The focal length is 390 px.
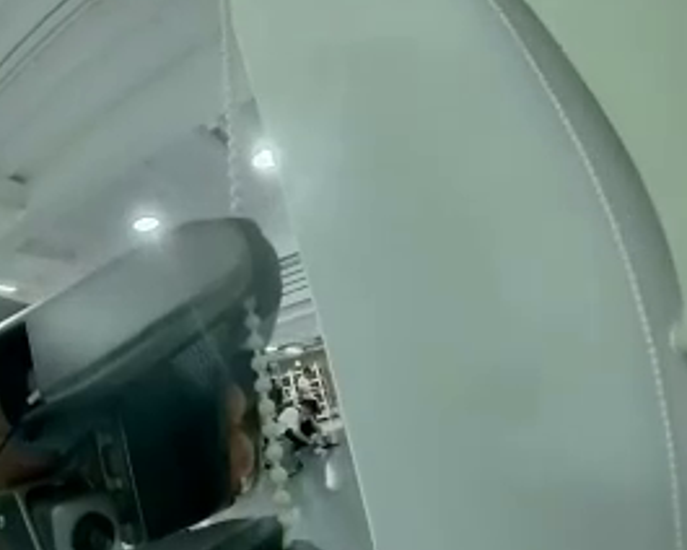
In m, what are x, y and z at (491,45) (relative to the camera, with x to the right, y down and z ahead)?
(0.111, -0.171, 0.274)

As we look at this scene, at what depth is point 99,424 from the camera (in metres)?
0.117

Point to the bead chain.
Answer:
(270,434)

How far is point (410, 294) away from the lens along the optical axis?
0.844 feet

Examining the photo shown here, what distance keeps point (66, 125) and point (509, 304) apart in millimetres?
2293

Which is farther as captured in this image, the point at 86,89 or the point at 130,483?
the point at 86,89

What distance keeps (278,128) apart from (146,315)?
248 mm

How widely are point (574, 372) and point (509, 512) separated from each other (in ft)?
0.313

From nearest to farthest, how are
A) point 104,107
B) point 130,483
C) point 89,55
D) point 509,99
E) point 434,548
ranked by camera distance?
point 130,483
point 434,548
point 509,99
point 89,55
point 104,107

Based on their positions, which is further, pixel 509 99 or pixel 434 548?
pixel 509 99

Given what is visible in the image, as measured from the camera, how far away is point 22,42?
1.210 meters

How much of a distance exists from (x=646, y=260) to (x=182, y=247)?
0.849 feet

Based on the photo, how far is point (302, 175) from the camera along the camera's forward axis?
0.969 ft

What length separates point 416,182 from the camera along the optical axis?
0.887 feet

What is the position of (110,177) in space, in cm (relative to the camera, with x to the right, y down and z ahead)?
(-123.9, -56.7, 190.0)

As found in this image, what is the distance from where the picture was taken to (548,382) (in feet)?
0.735

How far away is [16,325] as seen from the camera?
10.1 cm

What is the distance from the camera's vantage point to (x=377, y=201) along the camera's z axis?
276 millimetres
